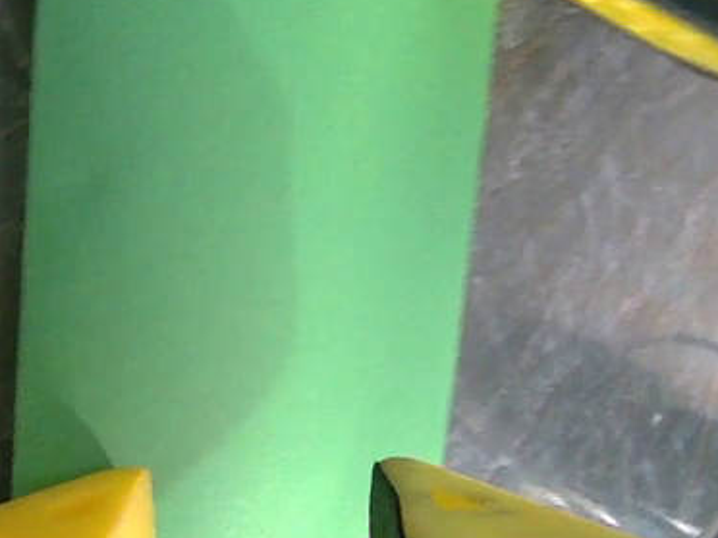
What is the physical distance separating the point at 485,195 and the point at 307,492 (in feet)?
0.221

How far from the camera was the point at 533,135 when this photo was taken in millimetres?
167

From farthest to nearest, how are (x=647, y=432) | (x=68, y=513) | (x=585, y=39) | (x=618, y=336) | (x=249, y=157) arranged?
(x=647, y=432) > (x=618, y=336) > (x=585, y=39) > (x=249, y=157) > (x=68, y=513)

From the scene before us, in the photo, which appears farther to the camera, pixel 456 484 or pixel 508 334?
pixel 508 334

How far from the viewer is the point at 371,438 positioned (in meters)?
0.147

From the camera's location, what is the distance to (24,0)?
0.078 m

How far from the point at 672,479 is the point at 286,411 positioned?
204 mm

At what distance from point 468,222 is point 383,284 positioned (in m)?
0.026

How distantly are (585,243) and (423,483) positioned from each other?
12.4 centimetres

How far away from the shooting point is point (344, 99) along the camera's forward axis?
0.400ft

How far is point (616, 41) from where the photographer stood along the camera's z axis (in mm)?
186

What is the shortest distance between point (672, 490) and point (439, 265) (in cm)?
18.3

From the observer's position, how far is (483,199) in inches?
6.18

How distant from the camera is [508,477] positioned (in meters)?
0.191

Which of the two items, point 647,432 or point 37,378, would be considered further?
point 647,432

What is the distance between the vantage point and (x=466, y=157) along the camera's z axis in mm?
150

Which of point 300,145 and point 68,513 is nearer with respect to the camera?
point 68,513

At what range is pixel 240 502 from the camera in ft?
0.407

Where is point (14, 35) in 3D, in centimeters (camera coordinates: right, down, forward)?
(-3.8, -2.6, 7.8)

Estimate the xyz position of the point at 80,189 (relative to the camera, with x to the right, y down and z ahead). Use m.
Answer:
(-0.034, -0.010, 0.088)

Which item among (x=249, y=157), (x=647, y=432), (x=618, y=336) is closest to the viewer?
(x=249, y=157)

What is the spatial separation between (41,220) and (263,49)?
4.1cm

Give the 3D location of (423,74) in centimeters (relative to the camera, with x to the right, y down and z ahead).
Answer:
(1.1, -3.4, 13.5)
